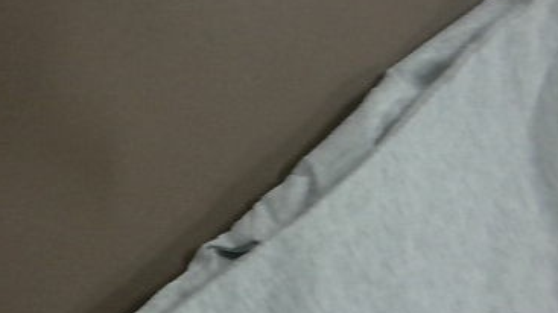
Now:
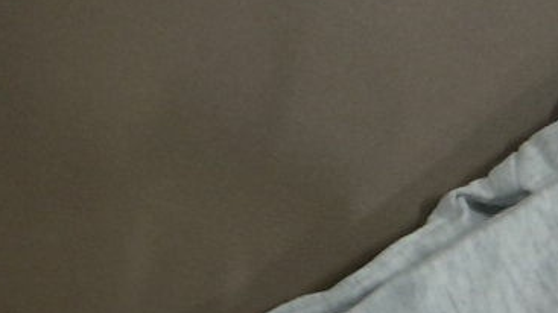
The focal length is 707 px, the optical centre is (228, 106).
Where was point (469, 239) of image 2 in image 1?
[214, 282]
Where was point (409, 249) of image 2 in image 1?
[173, 292]
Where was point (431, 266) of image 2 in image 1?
[187, 305]
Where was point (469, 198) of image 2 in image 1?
[217, 248]
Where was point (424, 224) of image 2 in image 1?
[185, 271]
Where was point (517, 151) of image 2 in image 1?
[251, 209]
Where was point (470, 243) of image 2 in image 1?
[215, 285]
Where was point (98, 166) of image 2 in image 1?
out of view
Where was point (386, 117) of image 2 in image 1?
[153, 195]
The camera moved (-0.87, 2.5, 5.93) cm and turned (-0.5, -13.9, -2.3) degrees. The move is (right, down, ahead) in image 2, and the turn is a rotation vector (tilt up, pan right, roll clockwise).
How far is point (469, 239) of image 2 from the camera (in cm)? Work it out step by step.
Match in image 1: (214, 282)
Lens distortion: small
Without the rotation = (214, 282) rotated by (0.5, 13.9, 2.3) degrees = (381, 282)
Parallax in x = 381 - 469 = -88 px
Pixels from centre = 381 - 228 = 153 px
Depth = (focal length * move right - pixels from centre * move ahead) / parallax = (707 * (-0.87) - 153 * 5.93) / (-88) = (-615.09 - 907.29) / (-88) = -1522.38 / (-88) = 17.3 cm
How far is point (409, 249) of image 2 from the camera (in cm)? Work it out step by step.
Match in image 1: (173, 292)
Lens distortion: small
Without the rotation = (173, 292) rotated by (0.5, 13.9, 2.3) degrees = (338, 288)
Parallax in x = 338 - 409 = -71 px
Pixels from centre = 338 - 228 = 110 px
Depth = (focal length * move right - pixels from centre * move ahead) / parallax = (707 * (-0.87) - 110 * 5.93) / (-71) = (-615.09 - 652.3) / (-71) = -1267.39 / (-71) = 17.9 cm
